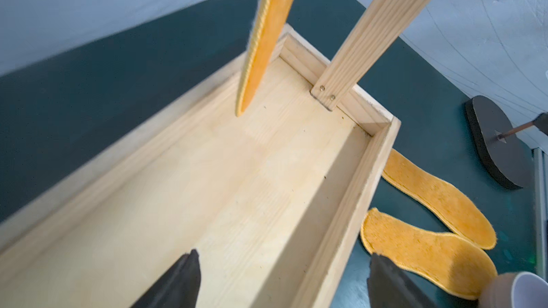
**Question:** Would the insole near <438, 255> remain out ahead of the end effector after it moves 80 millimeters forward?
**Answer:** Yep

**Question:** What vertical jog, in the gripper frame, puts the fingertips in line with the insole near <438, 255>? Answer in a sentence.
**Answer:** Move 197 millimeters down.

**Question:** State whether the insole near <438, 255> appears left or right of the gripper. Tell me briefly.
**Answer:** Right!

